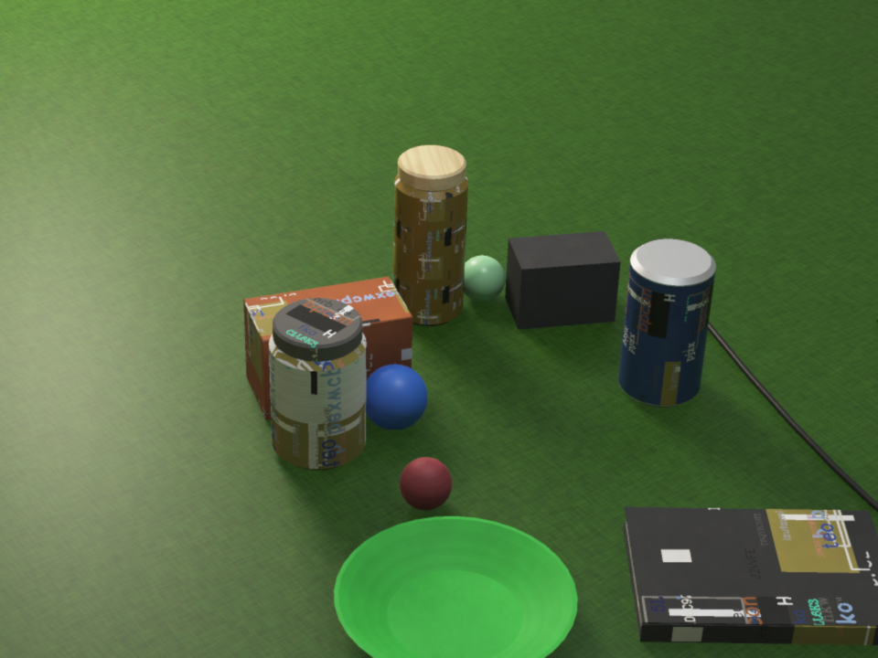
### how far behind the plate at pixel (455, 592), depth-wise, is the block at pixel (562, 280)? No need to be exact.
0.3m behind.

### how far behind the surface at (294, 327), depth-wise, is the ball at pixel (483, 279)? No need to be exact.
0.2m behind.

### Distance of the can at pixel (666, 323) from the lens? No need to be exact.
Somewhere near 1.4m.

